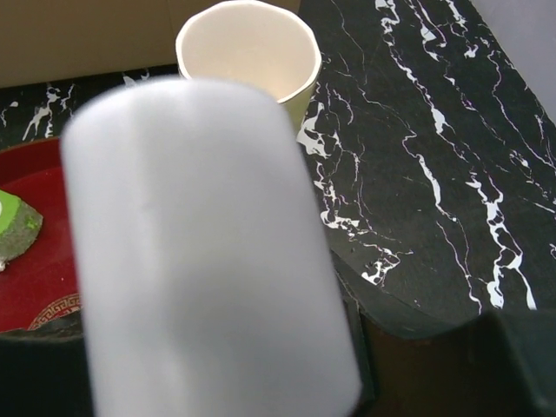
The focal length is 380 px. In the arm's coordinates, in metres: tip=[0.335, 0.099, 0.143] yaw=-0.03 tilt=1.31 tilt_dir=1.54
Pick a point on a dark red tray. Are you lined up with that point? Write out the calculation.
Dark red tray: pixel (5, 301)
Going straight down, the gripper lands at: (256, 256)
Offset right in the picture: about -0.170 m
Offset up in the picture: about 0.005 m, after correcting for the viewing angle (in raw pixels, the point is below the landing spot)
Picture right, in the arm's axes = (cos(yaw), sin(yaw)) = (cos(-0.03), sin(-0.03)) = (1.000, -0.030)
Picture up, in the arm's axes = (-sin(yaw), cos(yaw)) = (0.030, 1.000)
Move = offset right * picture right + offset up * picture up = -0.170 * (1.000, -0.030) + 0.005 * (0.030, 1.000) = (-0.170, 0.010) m
Goal = tip + move = (0.335, 0.099) + (-0.170, 0.010) = (0.165, 0.109) m
Distance to move = sqrt((-0.170)^2 + 0.010^2) = 0.170 m
Lined up (within 0.02 m)? 0.170 >= 0.02, so no
